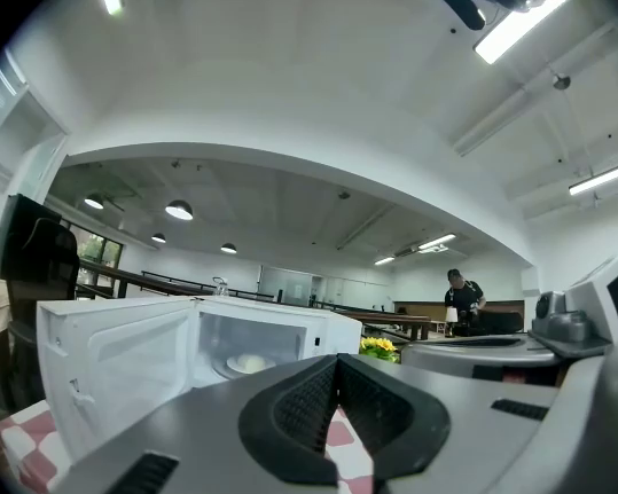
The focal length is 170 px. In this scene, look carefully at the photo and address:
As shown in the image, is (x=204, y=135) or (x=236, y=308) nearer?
(x=236, y=308)

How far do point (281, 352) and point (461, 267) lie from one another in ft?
17.271

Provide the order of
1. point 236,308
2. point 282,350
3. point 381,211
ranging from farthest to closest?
point 381,211
point 282,350
point 236,308

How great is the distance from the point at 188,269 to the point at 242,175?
327.5 centimetres

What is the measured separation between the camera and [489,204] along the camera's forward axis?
1.767 metres

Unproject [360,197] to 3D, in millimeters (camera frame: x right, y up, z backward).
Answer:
(1037, 1030, -3422)

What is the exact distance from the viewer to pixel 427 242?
3.679 meters

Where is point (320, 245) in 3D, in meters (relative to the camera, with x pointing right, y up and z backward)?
(0.358, 0.038, -5.470)

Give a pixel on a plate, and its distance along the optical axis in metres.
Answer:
[244, 363], 0.433 metres

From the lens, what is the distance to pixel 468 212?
63.66 inches

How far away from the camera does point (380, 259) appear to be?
5.205 meters

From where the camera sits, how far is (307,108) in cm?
159.5

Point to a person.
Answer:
(462, 304)

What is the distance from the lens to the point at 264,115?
4.934 feet

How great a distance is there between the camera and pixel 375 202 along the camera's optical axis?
3462 millimetres

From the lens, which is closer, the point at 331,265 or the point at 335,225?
the point at 335,225

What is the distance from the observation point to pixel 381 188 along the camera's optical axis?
1523 millimetres

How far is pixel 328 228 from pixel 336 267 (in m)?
1.317

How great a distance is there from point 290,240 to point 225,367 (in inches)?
196.86
